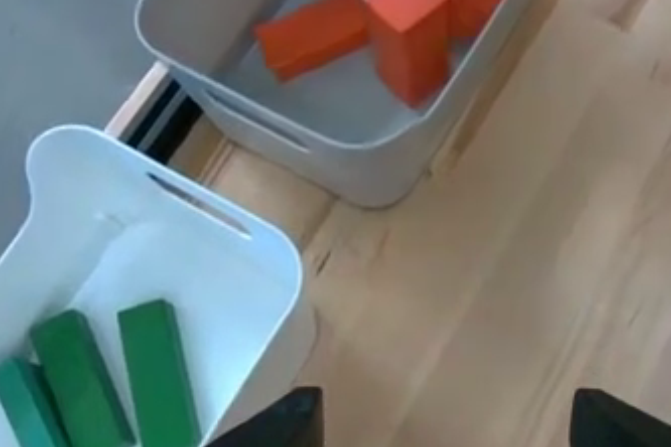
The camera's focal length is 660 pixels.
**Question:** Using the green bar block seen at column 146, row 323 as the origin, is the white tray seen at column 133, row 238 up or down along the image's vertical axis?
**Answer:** up

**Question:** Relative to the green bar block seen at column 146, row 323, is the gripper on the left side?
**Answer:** no

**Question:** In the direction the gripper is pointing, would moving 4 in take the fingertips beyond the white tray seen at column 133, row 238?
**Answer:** no

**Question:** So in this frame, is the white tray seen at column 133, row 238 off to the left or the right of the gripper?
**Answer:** left

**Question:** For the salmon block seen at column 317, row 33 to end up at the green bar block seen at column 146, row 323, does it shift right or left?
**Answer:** left

